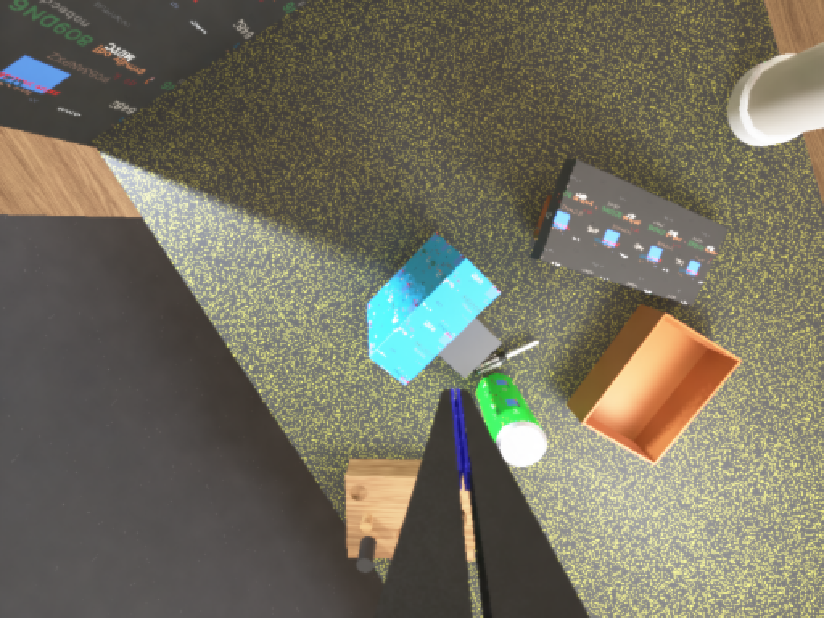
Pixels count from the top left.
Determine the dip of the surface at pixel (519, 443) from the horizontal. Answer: 0°
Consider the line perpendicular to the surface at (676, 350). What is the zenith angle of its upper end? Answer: 0°
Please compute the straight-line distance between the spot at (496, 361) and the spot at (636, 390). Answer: 20 centimeters
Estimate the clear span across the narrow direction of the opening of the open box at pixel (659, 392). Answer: 11 centimeters
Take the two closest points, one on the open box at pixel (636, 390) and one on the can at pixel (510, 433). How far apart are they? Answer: 7 centimeters
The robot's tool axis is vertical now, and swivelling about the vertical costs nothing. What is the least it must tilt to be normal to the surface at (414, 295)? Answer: 79°
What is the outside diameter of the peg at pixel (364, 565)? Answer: 2 centimeters
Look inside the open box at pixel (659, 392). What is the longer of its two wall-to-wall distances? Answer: 16 centimeters
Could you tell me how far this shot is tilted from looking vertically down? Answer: 13°
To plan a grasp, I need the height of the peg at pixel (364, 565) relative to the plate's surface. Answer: 4 centimeters
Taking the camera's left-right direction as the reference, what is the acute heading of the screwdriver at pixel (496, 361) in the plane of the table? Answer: 27°
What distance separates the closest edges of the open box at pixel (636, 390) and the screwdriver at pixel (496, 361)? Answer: 9 centimeters
